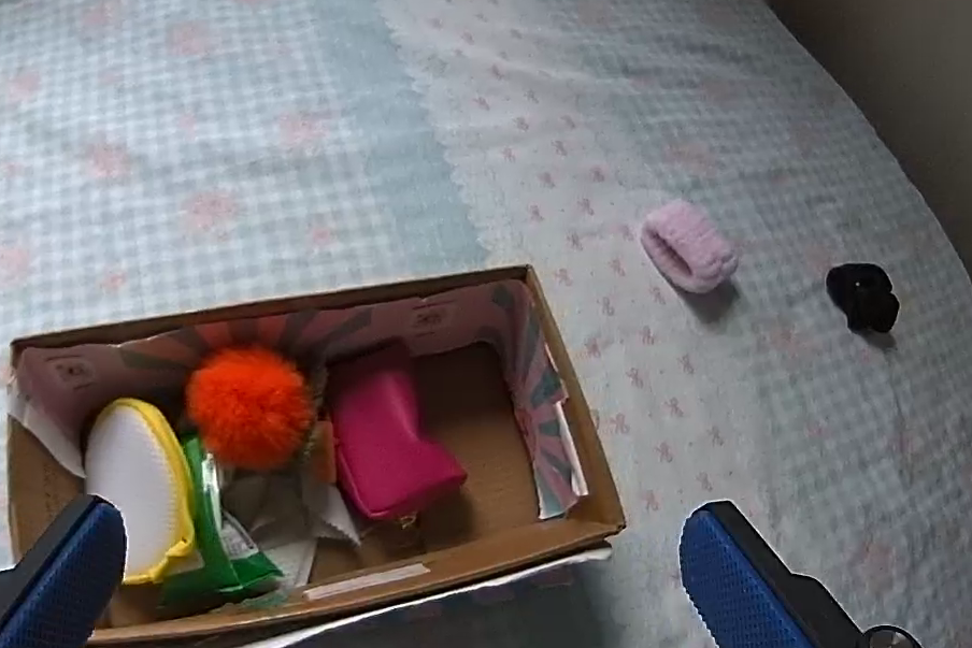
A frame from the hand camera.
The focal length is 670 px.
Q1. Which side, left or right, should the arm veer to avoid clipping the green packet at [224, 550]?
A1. right

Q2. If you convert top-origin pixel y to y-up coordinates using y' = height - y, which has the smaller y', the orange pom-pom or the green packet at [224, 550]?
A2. the green packet

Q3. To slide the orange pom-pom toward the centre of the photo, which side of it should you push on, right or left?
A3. left

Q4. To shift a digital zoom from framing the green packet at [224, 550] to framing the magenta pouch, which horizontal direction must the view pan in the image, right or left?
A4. right

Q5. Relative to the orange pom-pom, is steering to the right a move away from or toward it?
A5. away from

